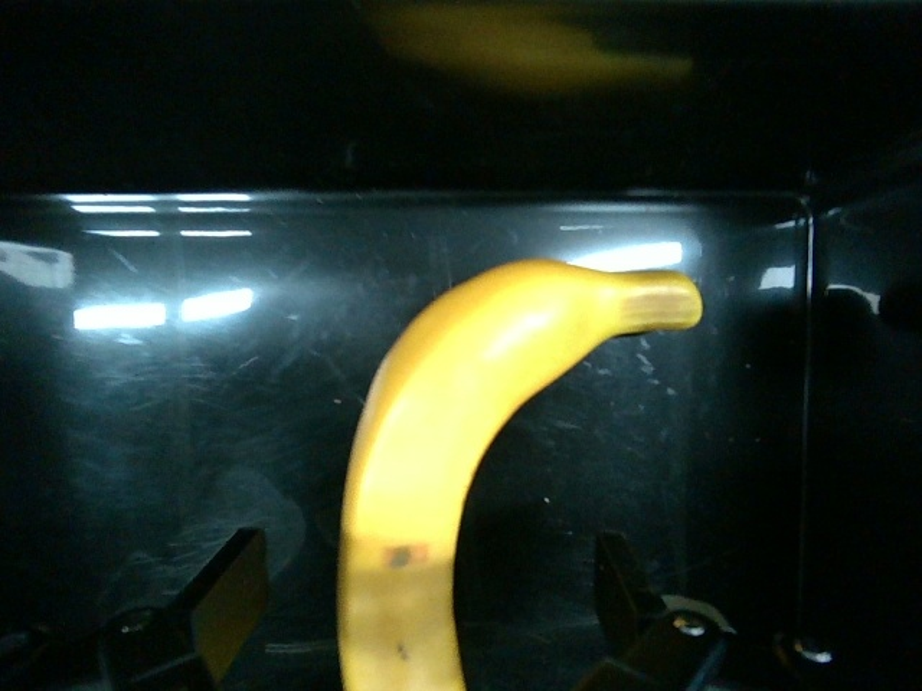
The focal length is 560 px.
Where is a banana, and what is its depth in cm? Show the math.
Pixel: (432, 432)
Edges: (340, 656), (586, 270)
Size in pixels = √((586 − 340)² + (656 − 270)²) = 458 px
Actual size ≈ 12.4 cm
Depth = focal length × actual size / size in pixels = 560 × 12.4 / 458 = 15.2 cm
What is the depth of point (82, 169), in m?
0.156
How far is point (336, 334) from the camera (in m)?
0.180
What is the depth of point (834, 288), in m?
0.176
